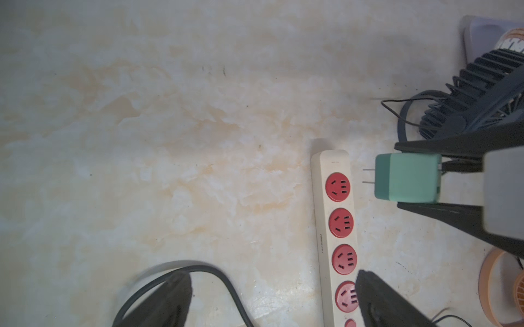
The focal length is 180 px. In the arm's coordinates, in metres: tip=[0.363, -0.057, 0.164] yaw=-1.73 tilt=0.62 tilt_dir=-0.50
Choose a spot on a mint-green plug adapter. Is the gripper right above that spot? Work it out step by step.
Mint-green plug adapter: at (406, 173)
Where the gripper would land: (241, 224)
Error right in the image ≈ 0.113 m
Error up in the image ≈ 0.053 m
Image right, in the arm's axes = (cos(yaw), sin(yaw)) = (cos(-1.73), sin(-1.73)) = (-0.159, -0.987)
Image up, in the arm's axes = (-sin(yaw), cos(yaw)) = (0.987, -0.159)
Move = error right × image right + error up × image up = 0.113 × (-0.159, -0.987) + 0.053 × (0.987, -0.159) = (0.034, -0.120) m
Target = tip + move = (0.363, -0.057) + (0.034, -0.120) = (0.397, -0.177) m
Distance to move = √(0.034² + (-0.120)²) = 0.125 m
Lined up (within 0.02 m)? 0.125 ≥ 0.02, so no
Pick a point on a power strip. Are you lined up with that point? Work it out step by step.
Power strip: at (335, 219)
Where the gripper would land: (241, 224)
Error right in the image ≈ 0.121 m
Error up in the image ≈ 0.005 m
Image right, in the arm's axes = (cos(yaw), sin(yaw)) = (cos(-1.73), sin(-1.73)) = (-0.159, -0.987)
Image up, in the arm's axes = (-sin(yaw), cos(yaw)) = (0.987, -0.159)
Move = error right × image right + error up × image up = 0.121 × (-0.159, -0.987) + 0.005 × (0.987, -0.159) = (-0.014, -0.120) m
Target = tip + move = (0.363, -0.057) + (-0.014, -0.120) = (0.349, -0.177) m
Distance to move = √((-0.014)² + (-0.120)²) = 0.121 m
Lined up (within 0.02 m)? 0.121 ≥ 0.02, so no
